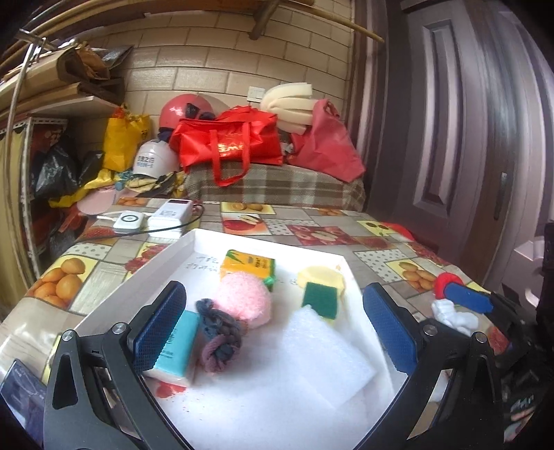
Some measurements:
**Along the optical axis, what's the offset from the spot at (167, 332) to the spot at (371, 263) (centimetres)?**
32.4 centimeters

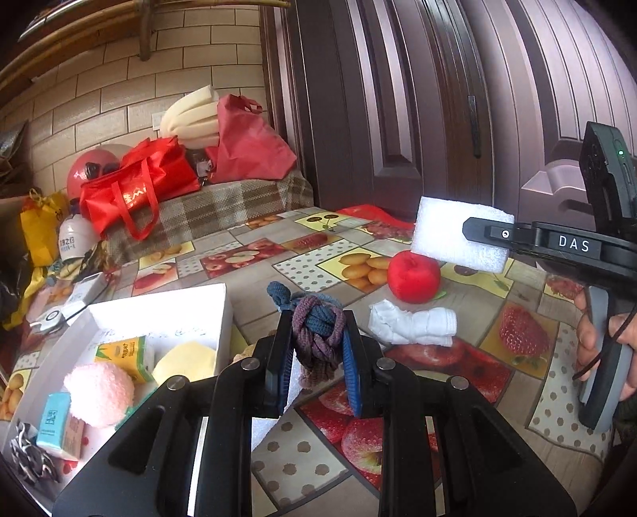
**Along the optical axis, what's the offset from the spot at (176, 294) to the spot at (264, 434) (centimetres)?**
-14.2 centimeters

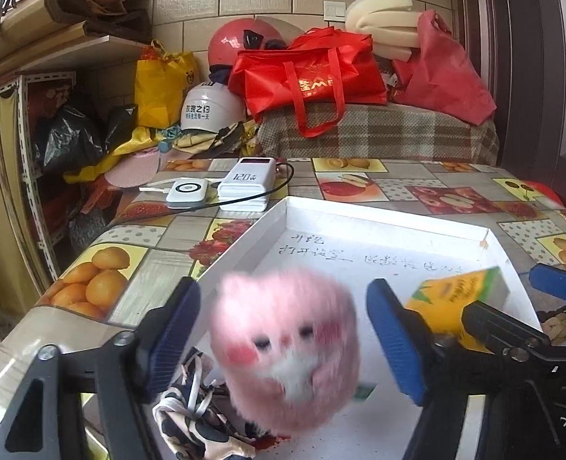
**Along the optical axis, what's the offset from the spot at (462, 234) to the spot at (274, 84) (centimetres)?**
37.2 centimeters

